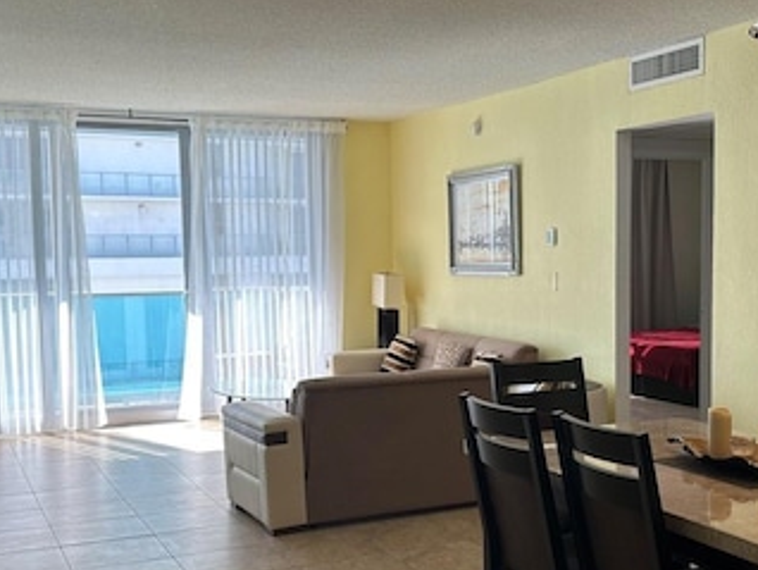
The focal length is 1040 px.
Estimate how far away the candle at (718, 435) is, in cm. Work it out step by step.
Edges: (720, 406), (719, 458)
Real size ≈ 15.0 cm
Size in the image = sqrt((720 - 719)^2 + (458 - 406)^2) = 52 px
Depth = focal length * real size / size in the image = 1040 * 15.0 / 52 = 300.0 cm
